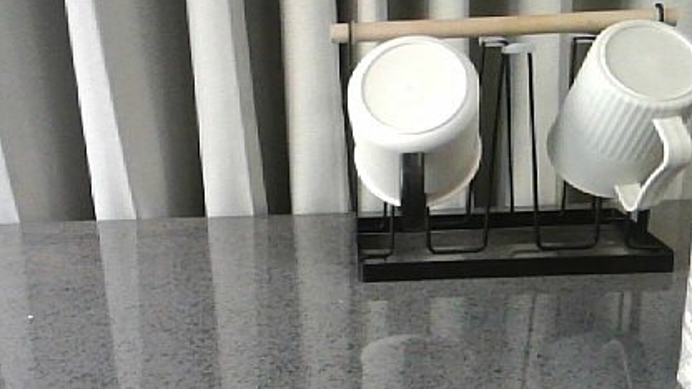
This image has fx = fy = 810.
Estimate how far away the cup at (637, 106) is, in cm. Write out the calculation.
Actual size ~ 11.6 cm
Edges: (597, 195), (673, 28)
Apparent size = sqrt((673 - 597)**2 + (195 - 28)**2) = 183 px
Distance = focal length * actual size / apparent size = 810 * 11.6 / 183 = 51.3 cm
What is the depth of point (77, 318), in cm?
53.9
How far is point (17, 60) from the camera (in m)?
0.741
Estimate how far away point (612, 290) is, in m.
0.547
